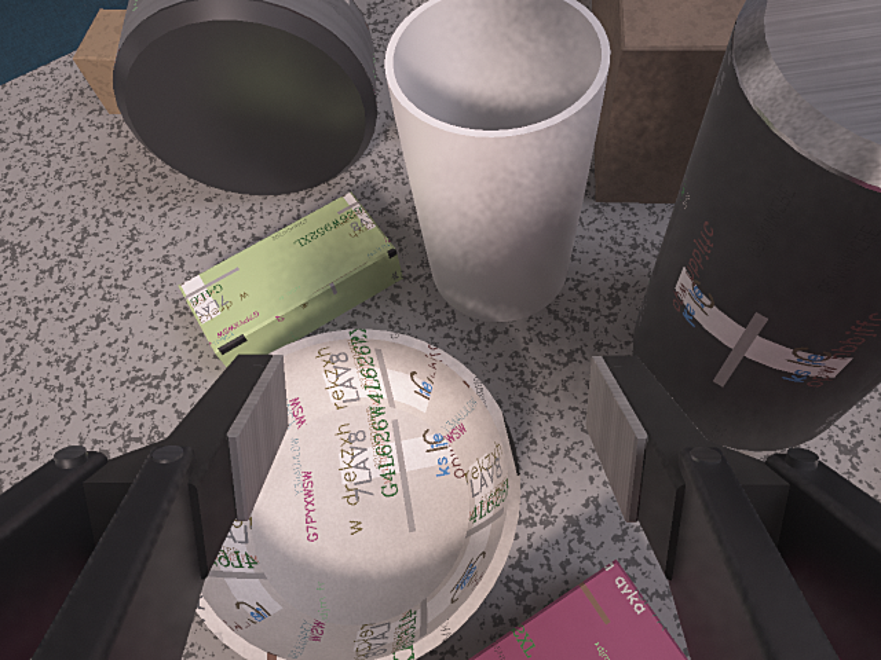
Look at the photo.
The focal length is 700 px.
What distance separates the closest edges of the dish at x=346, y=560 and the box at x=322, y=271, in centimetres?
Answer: 2 centimetres
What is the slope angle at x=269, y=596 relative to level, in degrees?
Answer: 56 deg
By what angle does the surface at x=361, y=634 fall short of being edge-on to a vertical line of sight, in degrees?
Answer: 32 deg
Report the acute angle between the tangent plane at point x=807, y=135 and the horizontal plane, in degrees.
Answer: 45 deg
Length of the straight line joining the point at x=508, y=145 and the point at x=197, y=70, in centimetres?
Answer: 11 centimetres
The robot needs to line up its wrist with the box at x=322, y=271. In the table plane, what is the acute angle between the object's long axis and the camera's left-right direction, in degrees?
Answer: 33 deg
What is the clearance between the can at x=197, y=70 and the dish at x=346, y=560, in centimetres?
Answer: 8 centimetres
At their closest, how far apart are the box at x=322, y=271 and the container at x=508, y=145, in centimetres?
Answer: 1 centimetre
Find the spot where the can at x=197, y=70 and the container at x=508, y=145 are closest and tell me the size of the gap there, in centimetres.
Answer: 3 centimetres
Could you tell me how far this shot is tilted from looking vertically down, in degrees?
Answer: 29 deg
